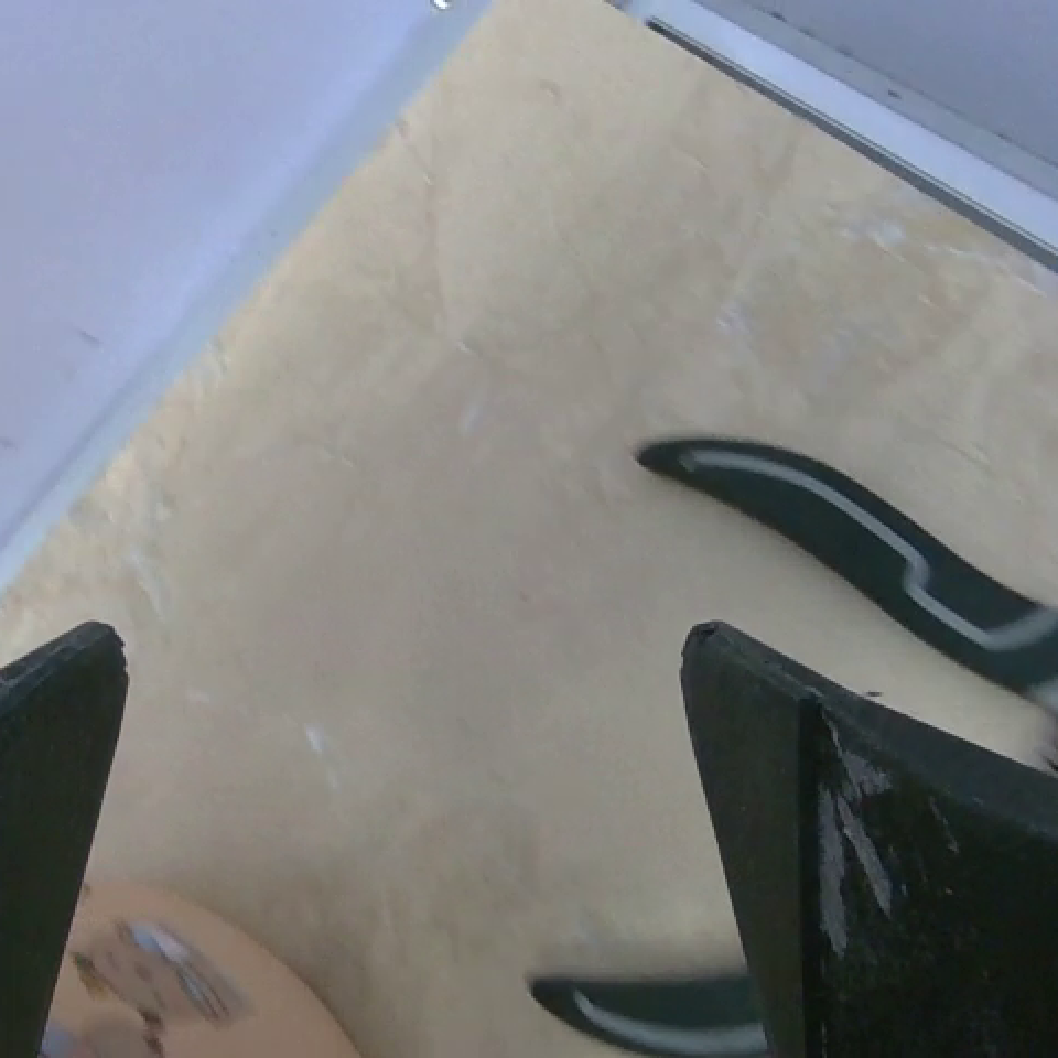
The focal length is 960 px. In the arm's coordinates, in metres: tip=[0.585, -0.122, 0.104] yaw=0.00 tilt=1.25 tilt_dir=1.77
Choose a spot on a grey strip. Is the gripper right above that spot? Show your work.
Grey strip: pixel (1045, 618)
Going straight down, the gripper lands at: (605, 706)
Error right in the image ≈ 0.089 m
Error up in the image ≈ 0.010 m
Image right, in the arm's axes = (cos(yaw), sin(yaw)) = (cos(0.00), sin(0.00)) = (1.000, 0.000)
Image up, in the arm's axes = (-sin(yaw), cos(yaw)) = (0.000, 1.000)
Move = error right × image right + error up × image up = 0.089 × (1.000, 0.000) + 0.010 × (0.000, 1.000) = (0.089, 0.010) m
New position = tip + move = (0.585, -0.122) + (0.089, 0.010) = (0.674, -0.112) m
Distance to move = √(0.089² + 0.010²) = 0.090 m
Lined up (within 0.02 m)? 0.090 ≥ 0.02, so no
